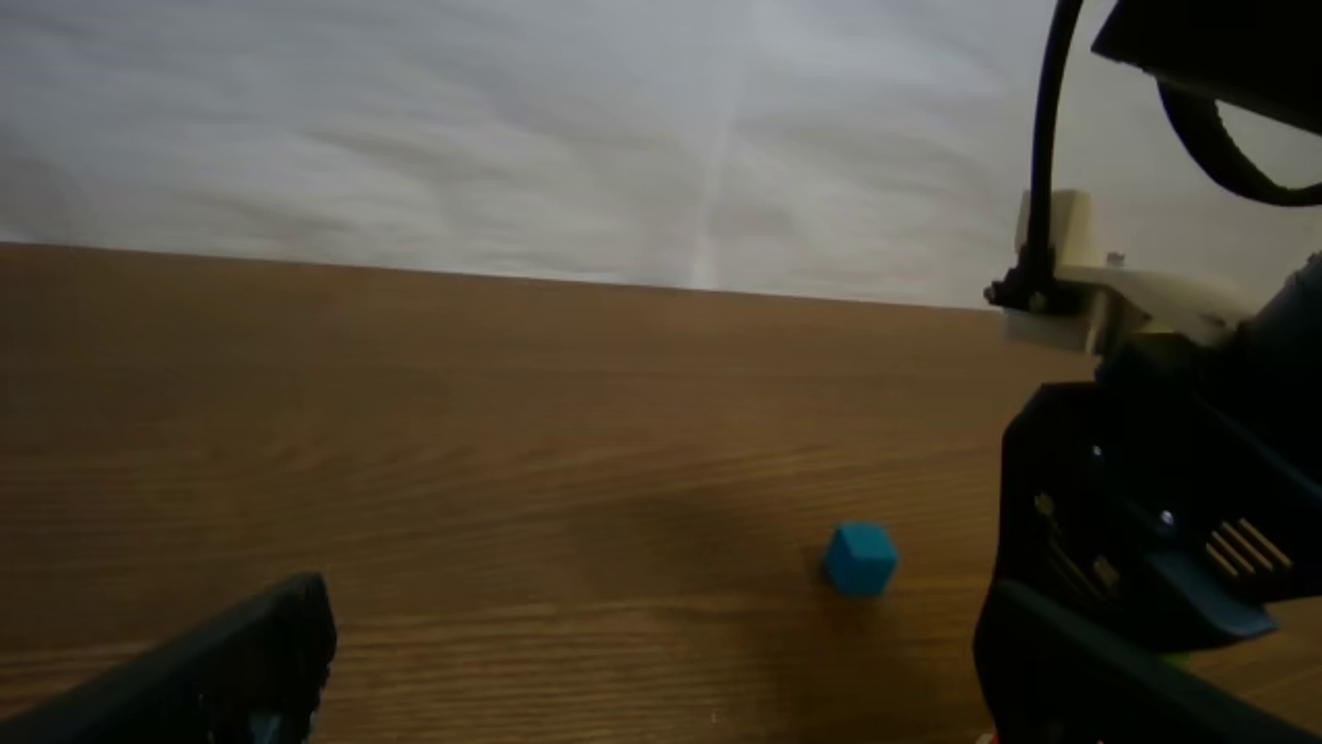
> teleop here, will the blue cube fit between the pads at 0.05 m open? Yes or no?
yes
